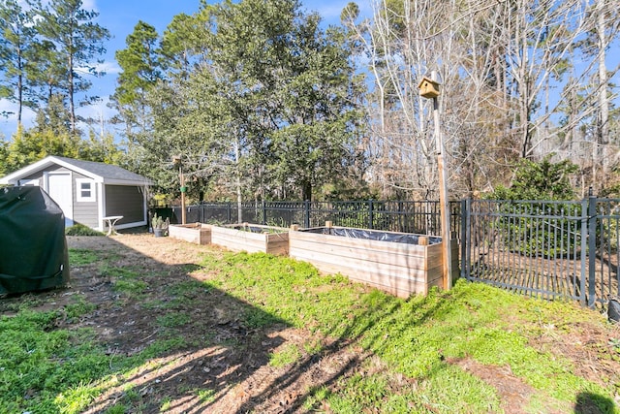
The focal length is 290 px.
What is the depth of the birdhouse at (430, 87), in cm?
412.9
